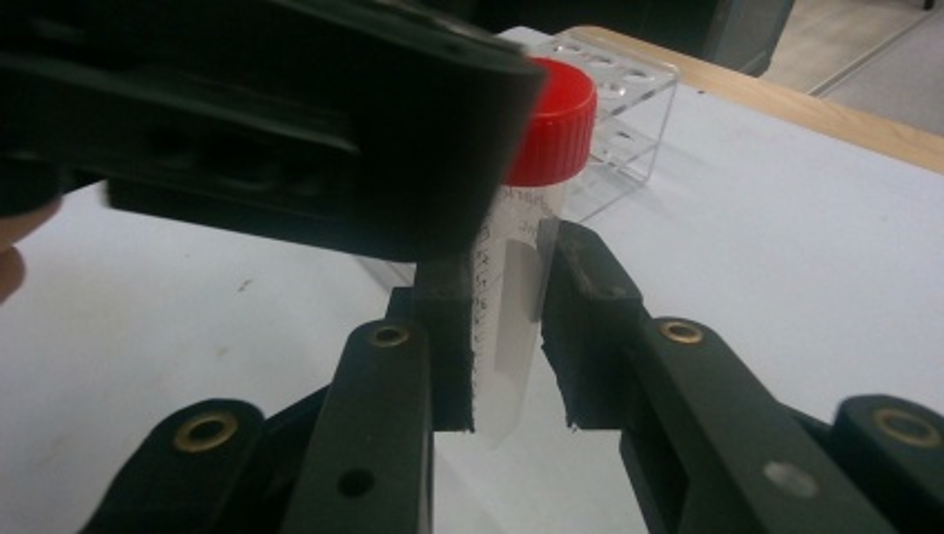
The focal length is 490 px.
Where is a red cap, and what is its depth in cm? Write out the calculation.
Location: (555, 150)
Endpoints: (543, 186), (571, 67)
Apparent size = √((571 − 543)² + (186 − 67)²) = 122 px
Physical size ≈ 1.7 cm
Distance = focal length × physical size ÷ apparent size = 490 × 1.7 ÷ 122 = 6.8 cm
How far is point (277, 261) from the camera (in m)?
0.263
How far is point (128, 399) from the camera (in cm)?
20.6
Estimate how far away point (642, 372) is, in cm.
7.3
